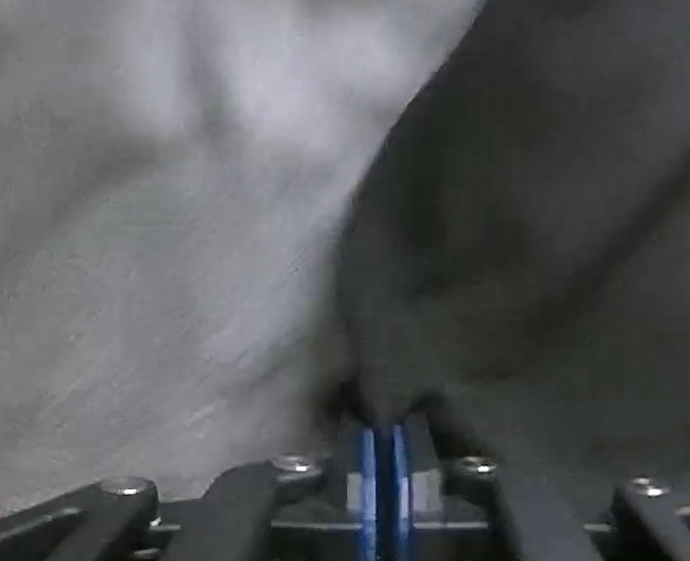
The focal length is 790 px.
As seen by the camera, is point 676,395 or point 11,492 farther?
point 676,395

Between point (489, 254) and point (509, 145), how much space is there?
33mm

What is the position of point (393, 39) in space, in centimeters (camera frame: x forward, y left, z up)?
(22.2, -1.4, 7.1)

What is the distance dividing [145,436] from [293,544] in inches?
4.34

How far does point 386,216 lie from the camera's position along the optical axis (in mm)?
224

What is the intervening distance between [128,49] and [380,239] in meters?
0.087

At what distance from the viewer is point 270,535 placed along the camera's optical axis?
3.63 inches

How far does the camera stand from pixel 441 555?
9.6 cm

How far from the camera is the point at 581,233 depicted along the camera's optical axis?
23.3cm

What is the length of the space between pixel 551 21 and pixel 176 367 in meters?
0.156

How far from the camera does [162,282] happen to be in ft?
0.624

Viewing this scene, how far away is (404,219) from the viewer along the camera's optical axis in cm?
22.5

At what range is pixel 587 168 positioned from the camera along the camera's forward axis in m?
0.234

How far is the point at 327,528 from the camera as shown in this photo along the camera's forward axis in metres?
0.094

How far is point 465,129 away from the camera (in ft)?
0.749

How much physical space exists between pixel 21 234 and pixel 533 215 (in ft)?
0.472

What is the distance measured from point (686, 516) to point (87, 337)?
0.480 feet

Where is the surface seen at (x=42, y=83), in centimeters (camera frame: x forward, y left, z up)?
(17.9, 7.5, 4.8)

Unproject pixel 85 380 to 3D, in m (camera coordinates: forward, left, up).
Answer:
(0.187, 0.065, -0.025)
